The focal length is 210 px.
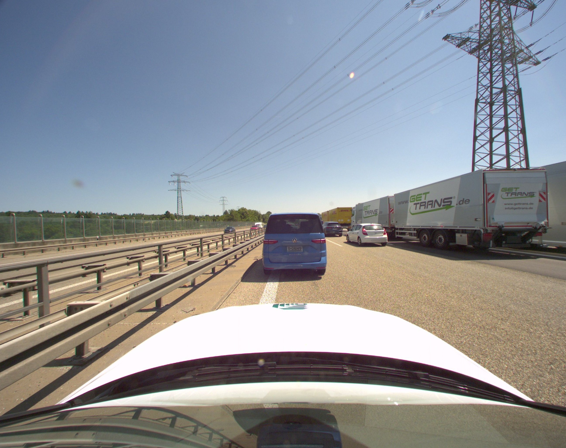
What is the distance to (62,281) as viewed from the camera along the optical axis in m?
4.49

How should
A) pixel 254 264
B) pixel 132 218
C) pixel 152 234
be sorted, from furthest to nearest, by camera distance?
1. pixel 152 234
2. pixel 132 218
3. pixel 254 264

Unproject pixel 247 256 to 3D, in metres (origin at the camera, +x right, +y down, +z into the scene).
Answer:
(-1.78, 1.49, 9.65)

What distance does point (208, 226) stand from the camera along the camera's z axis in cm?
6250

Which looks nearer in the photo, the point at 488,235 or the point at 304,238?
the point at 304,238

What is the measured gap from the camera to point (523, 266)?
6.91 meters

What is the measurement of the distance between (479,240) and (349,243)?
725 centimetres

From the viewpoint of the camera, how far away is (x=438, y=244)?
1161 centimetres

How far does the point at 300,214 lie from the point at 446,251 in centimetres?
929

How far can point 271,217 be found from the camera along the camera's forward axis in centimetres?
593

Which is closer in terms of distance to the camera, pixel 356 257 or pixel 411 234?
pixel 356 257

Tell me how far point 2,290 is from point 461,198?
14187 mm

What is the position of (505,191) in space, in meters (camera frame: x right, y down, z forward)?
(8.95, -1.28, 8.68)

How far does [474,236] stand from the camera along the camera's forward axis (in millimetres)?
9608

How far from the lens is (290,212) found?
6.45 m

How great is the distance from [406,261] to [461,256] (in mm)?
2933

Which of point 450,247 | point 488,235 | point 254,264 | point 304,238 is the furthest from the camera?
point 450,247

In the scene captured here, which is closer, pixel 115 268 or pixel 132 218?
pixel 115 268

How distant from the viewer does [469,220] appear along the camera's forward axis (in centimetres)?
950

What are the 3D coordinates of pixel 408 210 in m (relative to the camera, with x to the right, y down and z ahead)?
(8.16, -0.81, 14.21)

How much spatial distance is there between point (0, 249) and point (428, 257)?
100 feet

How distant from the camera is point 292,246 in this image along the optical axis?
5865mm

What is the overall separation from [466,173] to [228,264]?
1101cm
